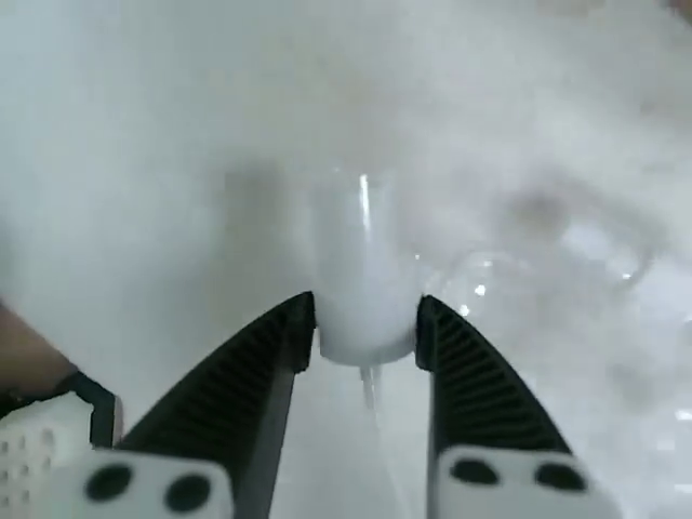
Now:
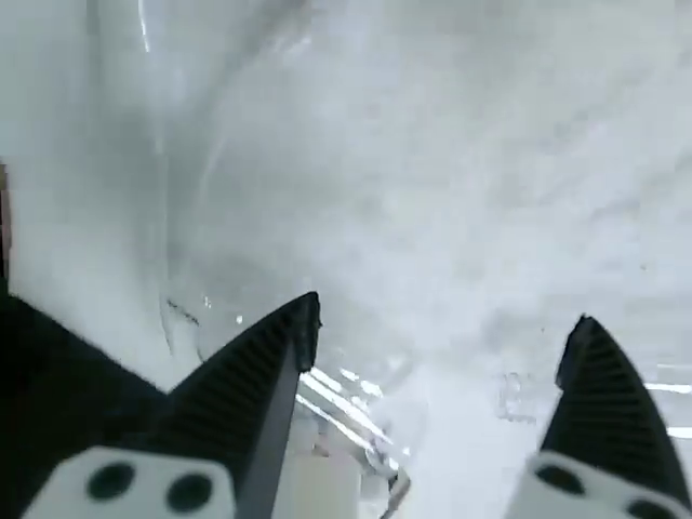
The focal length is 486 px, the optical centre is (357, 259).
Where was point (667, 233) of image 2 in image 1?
out of view
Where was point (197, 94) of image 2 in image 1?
hidden
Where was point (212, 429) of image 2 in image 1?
on the gripper
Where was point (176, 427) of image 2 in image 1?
on the gripper
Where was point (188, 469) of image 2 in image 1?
on the gripper
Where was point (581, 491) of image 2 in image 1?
on the gripper
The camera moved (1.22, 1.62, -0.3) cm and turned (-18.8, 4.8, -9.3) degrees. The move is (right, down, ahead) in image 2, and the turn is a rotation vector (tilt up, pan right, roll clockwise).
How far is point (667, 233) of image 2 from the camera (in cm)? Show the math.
Same point in image 1: out of view, so can't triangulate
Depth by eye ≈ 17.2 cm
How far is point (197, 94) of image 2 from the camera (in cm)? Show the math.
Same point in image 1: hidden, so can't triangulate
Depth by eye ≈ 15.9 cm
